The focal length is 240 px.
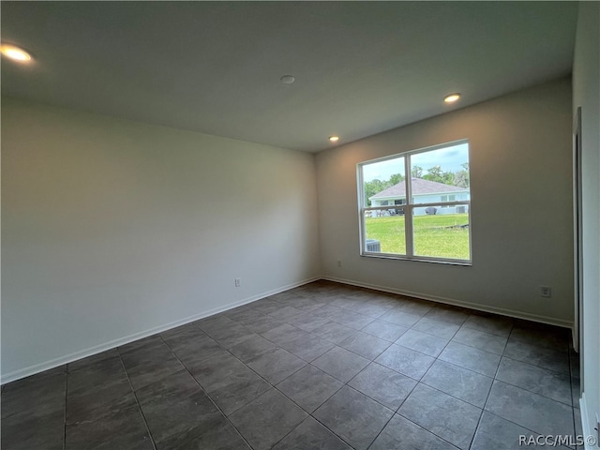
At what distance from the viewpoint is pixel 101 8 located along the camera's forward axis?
1.37m

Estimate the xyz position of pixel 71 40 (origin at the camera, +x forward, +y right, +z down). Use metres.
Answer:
(1.61, -1.53, -1.24)

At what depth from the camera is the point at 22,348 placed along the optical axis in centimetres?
225

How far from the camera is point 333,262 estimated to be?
488 centimetres

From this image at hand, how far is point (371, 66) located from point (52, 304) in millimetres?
3790

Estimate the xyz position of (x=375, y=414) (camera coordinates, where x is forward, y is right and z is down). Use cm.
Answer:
(160, 50, 126)

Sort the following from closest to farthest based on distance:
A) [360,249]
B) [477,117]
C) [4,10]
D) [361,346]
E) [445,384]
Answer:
[4,10] < [445,384] < [361,346] < [477,117] < [360,249]

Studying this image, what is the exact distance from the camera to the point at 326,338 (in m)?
2.62

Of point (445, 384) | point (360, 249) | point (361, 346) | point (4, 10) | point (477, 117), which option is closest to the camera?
point (4, 10)

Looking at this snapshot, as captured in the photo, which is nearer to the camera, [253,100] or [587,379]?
[587,379]

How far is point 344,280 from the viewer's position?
4.70 meters

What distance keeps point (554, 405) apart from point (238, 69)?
3356 mm

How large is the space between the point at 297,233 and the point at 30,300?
3533 millimetres

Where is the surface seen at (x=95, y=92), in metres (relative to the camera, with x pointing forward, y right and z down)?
(2.23, -1.91, -1.24)

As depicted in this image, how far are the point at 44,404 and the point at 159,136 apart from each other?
2831mm

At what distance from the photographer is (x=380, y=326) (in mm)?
2812

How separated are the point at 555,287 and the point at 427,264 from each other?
1299 mm

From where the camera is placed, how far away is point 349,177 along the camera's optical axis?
14.6 feet

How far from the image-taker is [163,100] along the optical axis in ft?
8.11

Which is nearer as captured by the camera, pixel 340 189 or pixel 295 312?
pixel 295 312

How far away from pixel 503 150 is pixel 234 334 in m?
3.86

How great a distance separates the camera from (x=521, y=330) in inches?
100

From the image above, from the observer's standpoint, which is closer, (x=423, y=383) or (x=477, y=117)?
(x=423, y=383)
